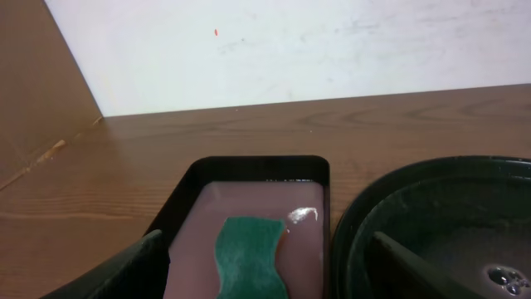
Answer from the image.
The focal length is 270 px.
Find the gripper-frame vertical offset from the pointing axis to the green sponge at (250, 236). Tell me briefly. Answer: It's 12.3cm down.
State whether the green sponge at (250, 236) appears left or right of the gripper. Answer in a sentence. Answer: To center on the green sponge at (250, 236), the arm must translate left.
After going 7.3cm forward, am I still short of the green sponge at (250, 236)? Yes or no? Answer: Yes
